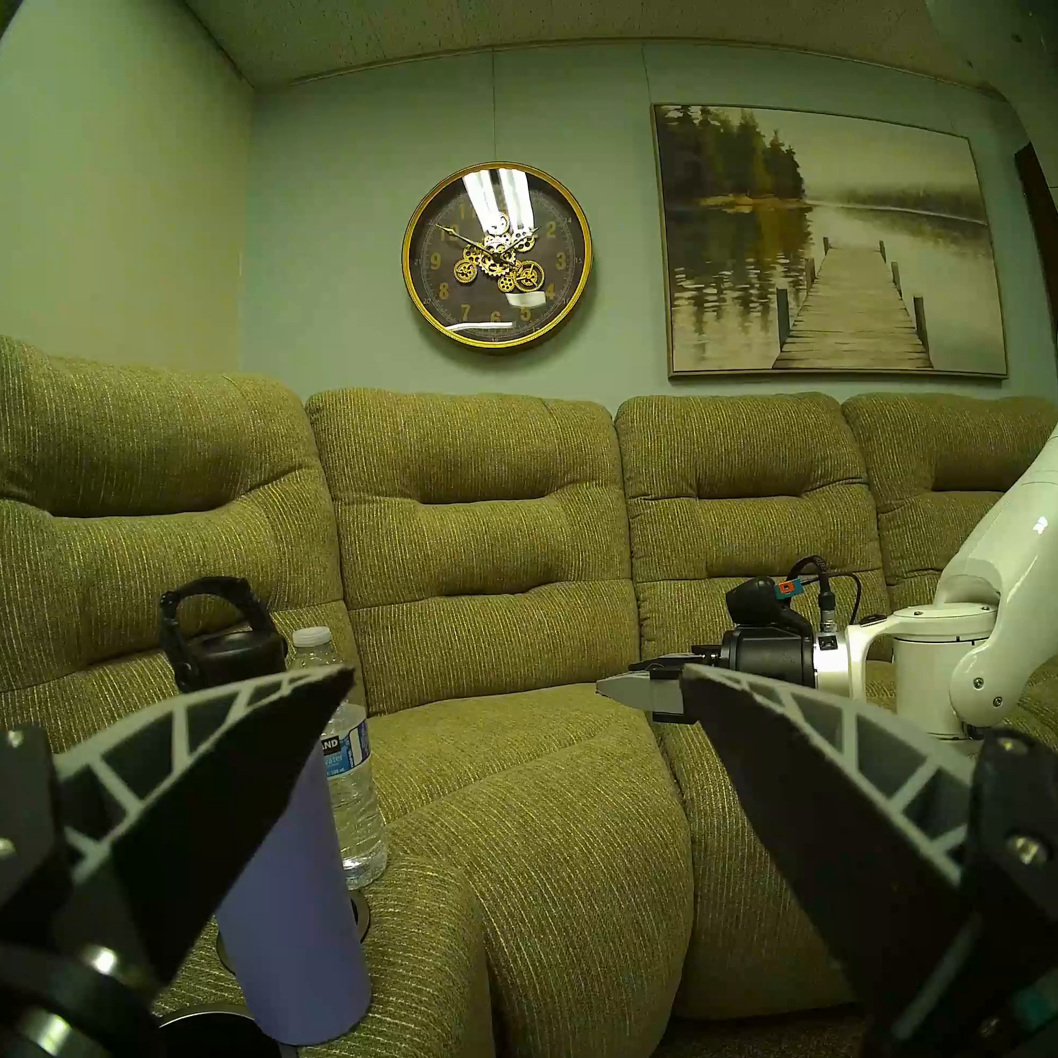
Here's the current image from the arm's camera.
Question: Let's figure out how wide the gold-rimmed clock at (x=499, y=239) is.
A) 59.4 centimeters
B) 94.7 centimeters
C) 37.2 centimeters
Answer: A

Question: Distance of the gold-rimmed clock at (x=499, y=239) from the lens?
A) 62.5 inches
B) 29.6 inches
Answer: A

